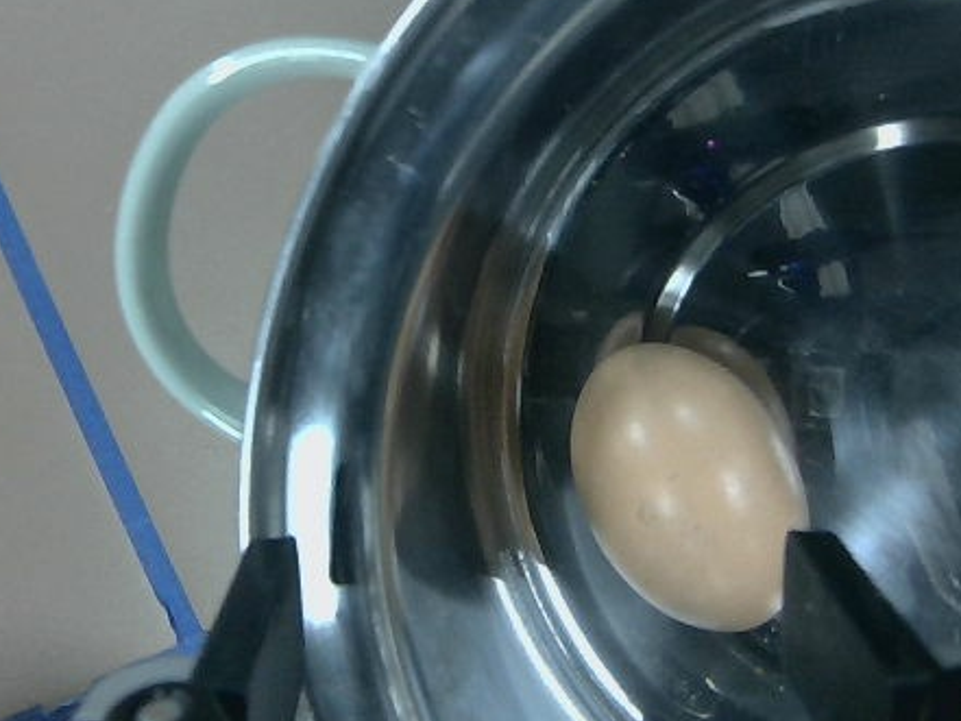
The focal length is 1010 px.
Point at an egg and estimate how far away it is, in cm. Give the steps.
Location: (687, 486)
Endpoints: (571, 448), (805, 524)
Apparent size = √((805 − 571)² + (524 − 448)²) = 246 px
Actual size ≈ 5.6 cm
Distance = focal length × actual size / apparent size = 1010 × 5.6 / 246 = 23.0 cm
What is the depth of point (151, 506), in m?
0.324
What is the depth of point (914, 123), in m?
0.214
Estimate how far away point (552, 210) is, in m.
0.196
